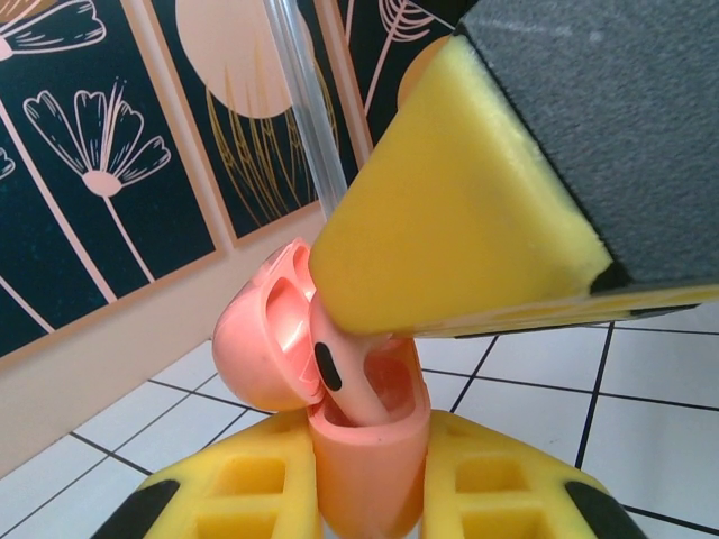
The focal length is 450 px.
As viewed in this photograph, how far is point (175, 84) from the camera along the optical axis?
0.607 m

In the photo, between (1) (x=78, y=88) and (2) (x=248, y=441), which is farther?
(1) (x=78, y=88)

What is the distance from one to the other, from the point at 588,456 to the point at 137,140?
0.589 m

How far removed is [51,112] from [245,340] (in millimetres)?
562

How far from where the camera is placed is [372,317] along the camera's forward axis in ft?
0.210

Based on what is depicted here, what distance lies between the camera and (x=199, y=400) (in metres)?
0.489

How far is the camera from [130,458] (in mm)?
421

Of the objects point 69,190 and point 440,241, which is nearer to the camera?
point 440,241

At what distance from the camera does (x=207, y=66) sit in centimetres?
64.9

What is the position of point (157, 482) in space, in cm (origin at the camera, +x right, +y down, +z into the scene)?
(-2.8, 3.0, 6.3)

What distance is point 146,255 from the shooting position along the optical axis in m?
0.571

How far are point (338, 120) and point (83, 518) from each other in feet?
2.193

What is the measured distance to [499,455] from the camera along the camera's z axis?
0.069m

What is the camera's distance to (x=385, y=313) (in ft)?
0.205

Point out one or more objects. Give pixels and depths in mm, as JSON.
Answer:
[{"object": "coral-pink charging case", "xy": [365, 472], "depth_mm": 69}, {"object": "matching pink earbud", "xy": [343, 380], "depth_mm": 70}]

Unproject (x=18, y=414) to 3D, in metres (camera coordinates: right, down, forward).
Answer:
(-0.353, 0.149, 0.458)

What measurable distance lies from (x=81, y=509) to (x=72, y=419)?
0.523ft
